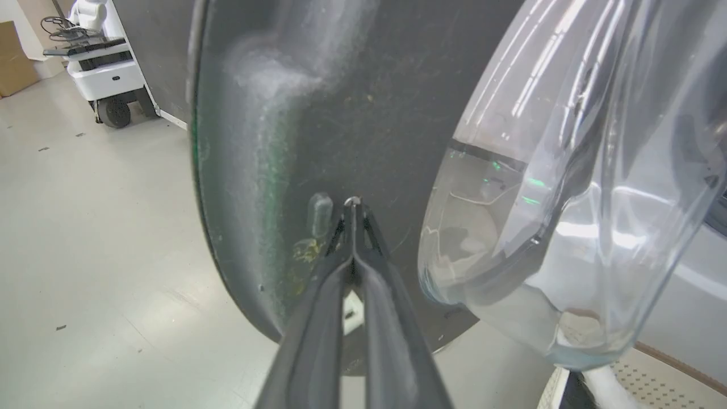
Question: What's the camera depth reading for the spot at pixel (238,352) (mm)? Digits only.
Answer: 577

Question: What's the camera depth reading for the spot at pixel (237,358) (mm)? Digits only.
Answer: 568

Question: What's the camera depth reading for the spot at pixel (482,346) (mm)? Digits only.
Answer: 548

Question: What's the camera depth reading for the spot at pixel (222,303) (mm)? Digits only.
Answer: 670

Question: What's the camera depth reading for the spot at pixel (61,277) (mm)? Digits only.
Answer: 747

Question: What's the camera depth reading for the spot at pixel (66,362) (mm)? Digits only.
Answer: 566

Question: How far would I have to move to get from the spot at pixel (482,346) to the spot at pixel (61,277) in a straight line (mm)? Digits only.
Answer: 1115

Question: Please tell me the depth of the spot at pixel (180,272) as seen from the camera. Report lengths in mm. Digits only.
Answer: 752

